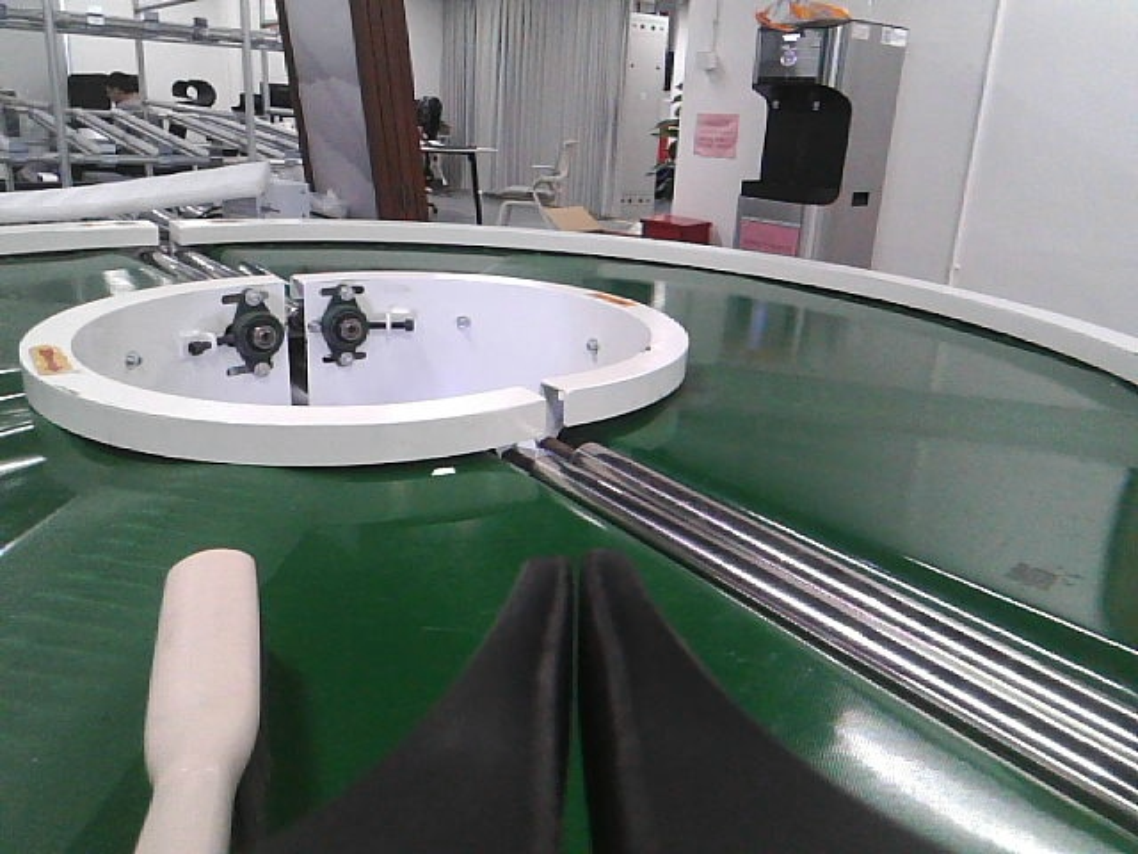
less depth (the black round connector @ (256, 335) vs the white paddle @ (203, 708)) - The white paddle.
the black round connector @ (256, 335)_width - 5.8cm.
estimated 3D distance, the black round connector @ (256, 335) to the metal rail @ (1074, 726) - 90.6cm.
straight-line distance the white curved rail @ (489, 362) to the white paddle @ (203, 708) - 87.9cm.
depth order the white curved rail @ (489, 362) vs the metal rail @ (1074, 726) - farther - The white curved rail.
